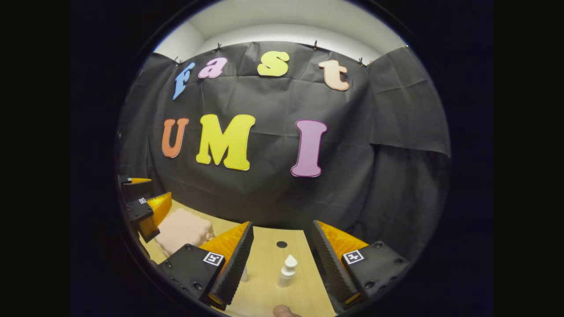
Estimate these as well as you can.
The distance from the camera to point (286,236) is 75 centimetres.
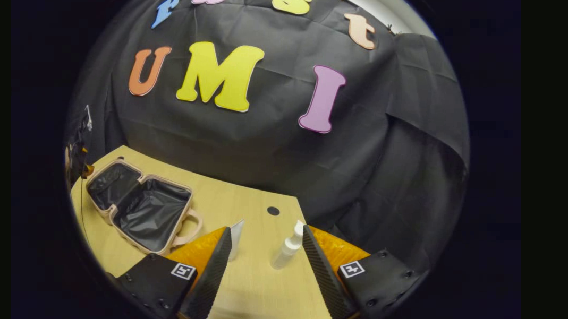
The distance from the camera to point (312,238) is 12 centimetres.
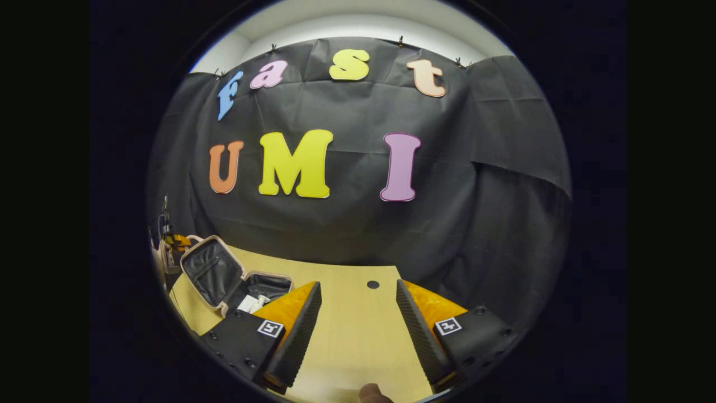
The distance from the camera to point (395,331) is 50 centimetres.
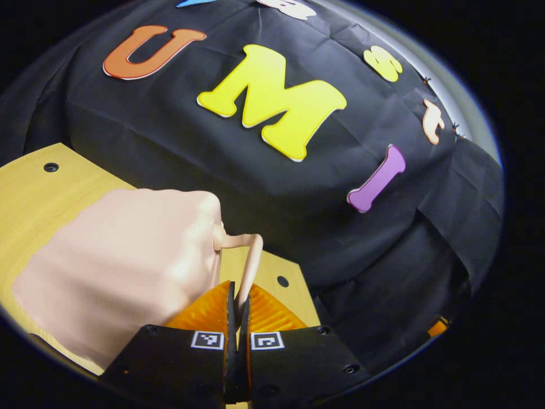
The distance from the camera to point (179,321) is 7 centimetres.
